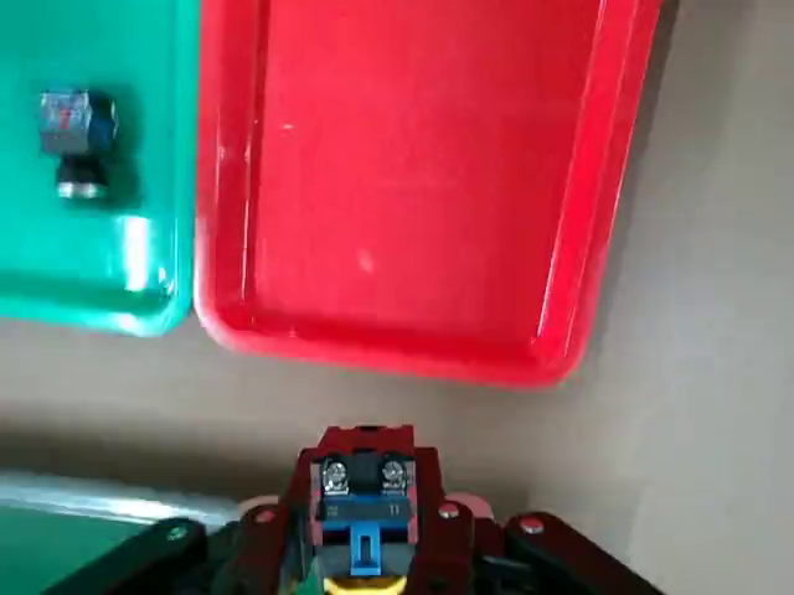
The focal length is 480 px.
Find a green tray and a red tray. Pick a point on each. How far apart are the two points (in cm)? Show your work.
Green tray: pixel (97, 265), depth ~ 34.9 cm
Red tray: pixel (412, 160), depth ~ 32.2 cm
Difference in the image plane ~ 24.0 cm
Depth difference = 34.9 - 32.2 = 2.7 cm
Straight-line distance = sqrt(difference in the image plane**2 + depth difference**2) = sqrt(24.0**2 + 2.7**2) = 24.2 cm
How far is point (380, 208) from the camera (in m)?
0.330
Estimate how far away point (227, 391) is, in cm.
36.7
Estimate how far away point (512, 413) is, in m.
0.360
